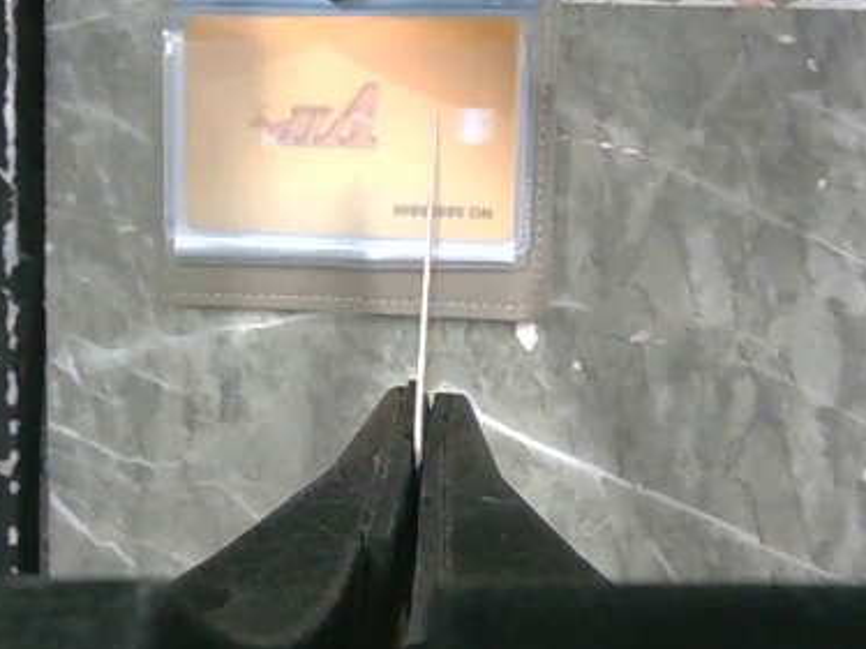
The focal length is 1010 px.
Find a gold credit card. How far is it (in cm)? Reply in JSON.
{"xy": [319, 91], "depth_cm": 25.0}
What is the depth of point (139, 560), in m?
0.282
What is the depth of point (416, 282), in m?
0.259
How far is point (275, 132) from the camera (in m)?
0.253
